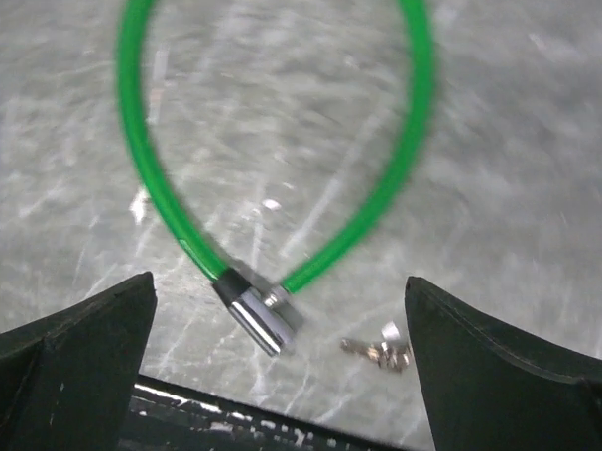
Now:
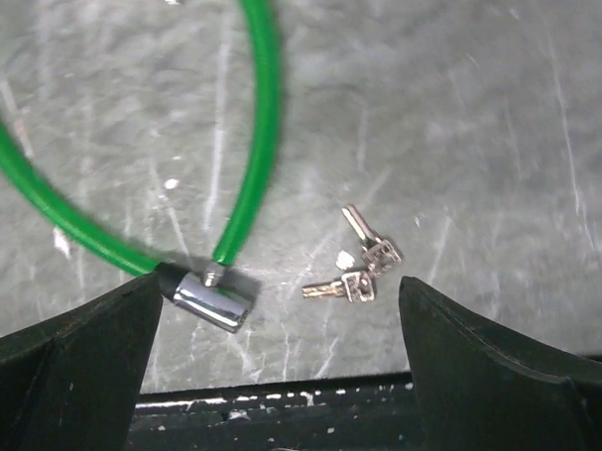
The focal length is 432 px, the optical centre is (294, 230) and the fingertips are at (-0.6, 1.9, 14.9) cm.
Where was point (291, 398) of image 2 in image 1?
[283, 432]
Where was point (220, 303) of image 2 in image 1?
[274, 326]
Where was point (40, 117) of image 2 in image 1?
[180, 95]
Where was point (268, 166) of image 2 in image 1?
[366, 227]
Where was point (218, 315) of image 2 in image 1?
[267, 336]
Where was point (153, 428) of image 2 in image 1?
[134, 410]
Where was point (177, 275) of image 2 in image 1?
[241, 284]
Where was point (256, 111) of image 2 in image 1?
[378, 180]
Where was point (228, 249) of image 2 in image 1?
[300, 280]
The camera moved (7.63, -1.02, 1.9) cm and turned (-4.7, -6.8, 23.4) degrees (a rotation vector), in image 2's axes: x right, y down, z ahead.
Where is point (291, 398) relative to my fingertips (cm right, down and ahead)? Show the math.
In image 1: (283, 432)
Lens distortion: small
Without the rotation = (283, 432) rotated by (4.7, 6.8, -23.4) degrees = (405, 372)
Shift in x = 405 - 291 = 114 px
Pixels from centre = 405 - 294 = 111 px
Depth = (focal length × move right - pixels from centre × move ahead) / shift = (432 × 7.63 - 111 × 1.9) / 114 = (3296.16 - 210.9) / 114 = 3085.26 / 114 = 27.1 cm
Right of the camera = (x - centre x) × depth / focal length = (291 - 294) × 27.1 / 432 = -0.2 cm
Down from the camera = (y - centre y) × depth / focal length = (398 - 230) × 27.1 / 432 = 10.5 cm
From the fingertips = (right, down, depth) - fingertips = (-0.2, 10.5, 27.1) - (-0.6, 1.9, 14.9) = (0.4, 8.6, 12.2) cm
Between the fingers? no
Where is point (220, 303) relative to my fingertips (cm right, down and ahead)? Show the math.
In image 1: (274, 326)
Lens distortion: small
Without the rotation = (274, 326) rotated by (4.7, 6.8, -23.4) degrees = (356, 281)
Shift in x = 356 - 220 = 136 px
Pixels from centre = 356 - 294 = 62 px
Depth = (focal length × move right - pixels from centre × move ahead) / shift = (432 × 7.63 - 62 × 1.9) / 136 = (3296.16 - 117.8) / 136 = 3178.36 / 136 = 23.4 cm
Right of the camera = (x - centre x) × depth / focal length = (220 - 294) × 23.4 / 432 = -4.0 cm
Down from the camera = (y - centre y) × depth / focal length = (303 - 230) × 23.4 / 432 = 4.0 cm
From the fingertips = (right, down, depth) - fingertips = (-4.0, 4.0, 23.4) - (-0.6, 1.9, 14.9) = (-3.4, 2.1, 8.5) cm
Between the fingers? no
